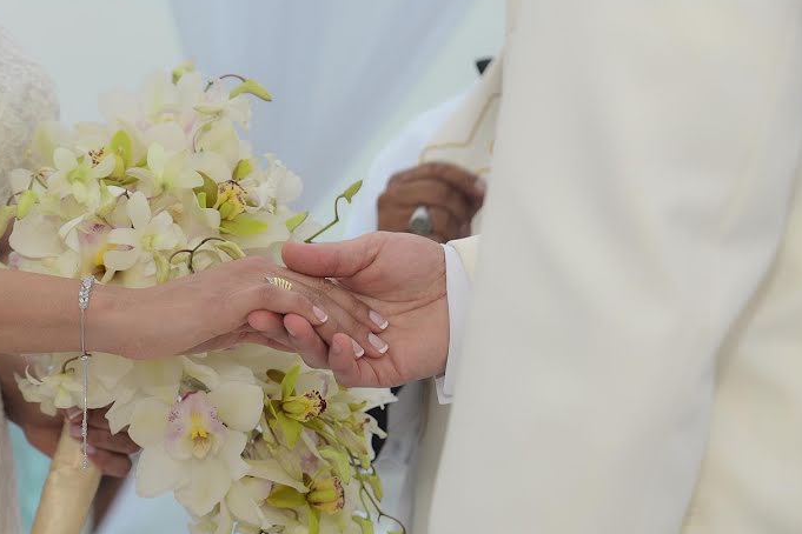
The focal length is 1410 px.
1. How long is the white shirt cuff in actual size? Round it.
About 4 inches.
2. open gripper how much for the white orchid flower at column 196, row 444? Round it.
I'd say 4 inches.
3. How far is the white shirt cuff at column 455, row 320 located from the diamond bracelet at column 85, row 362? Round it.
Around 9 inches, point to point.
4. Depth to the white shirt cuff, please. Round it.
Its depth is about 35 inches.
